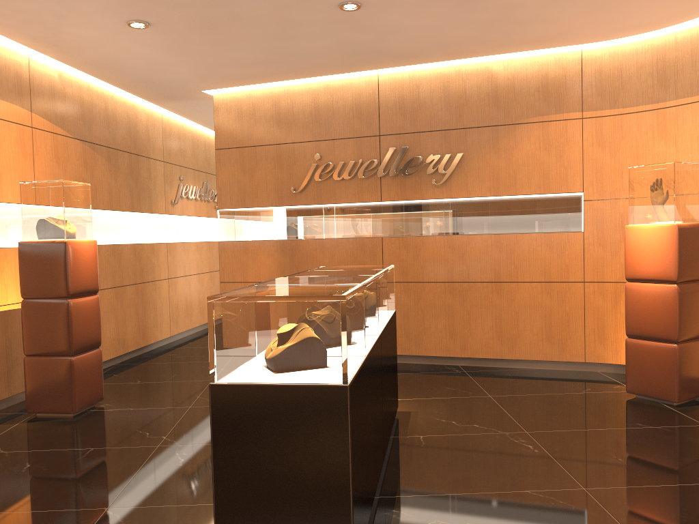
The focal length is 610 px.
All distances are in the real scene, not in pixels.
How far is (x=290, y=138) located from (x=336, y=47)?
1568mm

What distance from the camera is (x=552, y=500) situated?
3290 millimetres

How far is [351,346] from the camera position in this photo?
8.53 feet

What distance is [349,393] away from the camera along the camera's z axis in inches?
98.6

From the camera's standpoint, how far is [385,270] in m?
4.19

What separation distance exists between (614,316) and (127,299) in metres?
5.61

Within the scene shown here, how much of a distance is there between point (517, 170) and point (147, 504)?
4.77 meters

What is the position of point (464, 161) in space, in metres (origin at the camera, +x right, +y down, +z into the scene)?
(1.24, -1.09, 6.55)

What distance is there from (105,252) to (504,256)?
4.54 meters

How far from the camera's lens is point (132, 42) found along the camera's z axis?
220 inches

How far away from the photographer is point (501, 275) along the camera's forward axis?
6.48 m

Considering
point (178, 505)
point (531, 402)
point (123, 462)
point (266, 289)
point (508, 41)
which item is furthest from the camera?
point (508, 41)

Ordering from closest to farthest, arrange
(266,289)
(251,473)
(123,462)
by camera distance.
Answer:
(251,473) < (266,289) < (123,462)

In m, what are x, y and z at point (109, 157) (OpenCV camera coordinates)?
(-2.84, -1.24, 7.18)

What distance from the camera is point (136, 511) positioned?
10.8 feet

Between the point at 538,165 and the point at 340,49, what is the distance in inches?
92.5

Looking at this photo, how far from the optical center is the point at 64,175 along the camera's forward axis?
6.31m

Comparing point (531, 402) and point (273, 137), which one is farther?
point (273, 137)

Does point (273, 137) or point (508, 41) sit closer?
point (508, 41)

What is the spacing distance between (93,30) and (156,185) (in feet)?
10.7

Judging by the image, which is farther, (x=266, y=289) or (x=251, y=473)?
(x=266, y=289)

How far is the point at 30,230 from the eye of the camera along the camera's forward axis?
5.10 meters

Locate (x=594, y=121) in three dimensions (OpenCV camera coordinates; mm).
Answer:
(2466, -1414, 6100)
